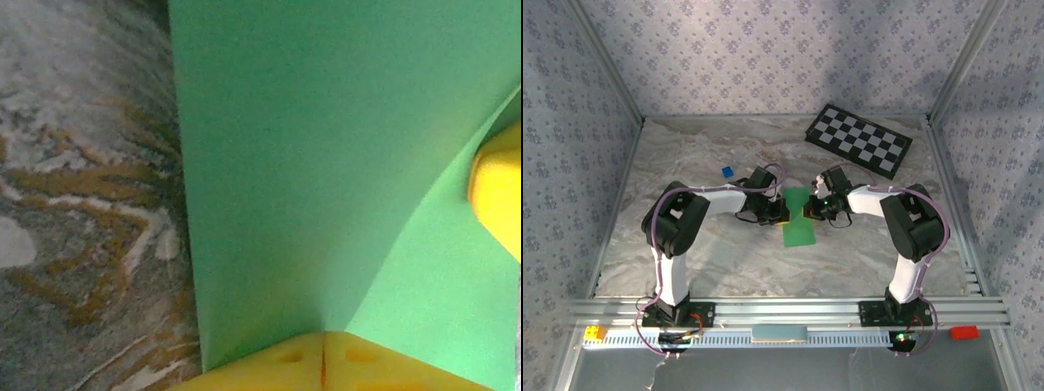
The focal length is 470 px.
I want to know how far the paper near 332,111 is from the spot at pixel 393,24.
Answer: 1.8 centimeters
What is the depth value of the spot at pixel 188,251?
[A] 11.1 centimeters
[B] 7.0 centimeters
Answer: [B]
Tell me the distance between the camera and the spot at pixel 265,115.
[A] 9.7 centimeters
[B] 6.7 centimeters
Answer: [B]
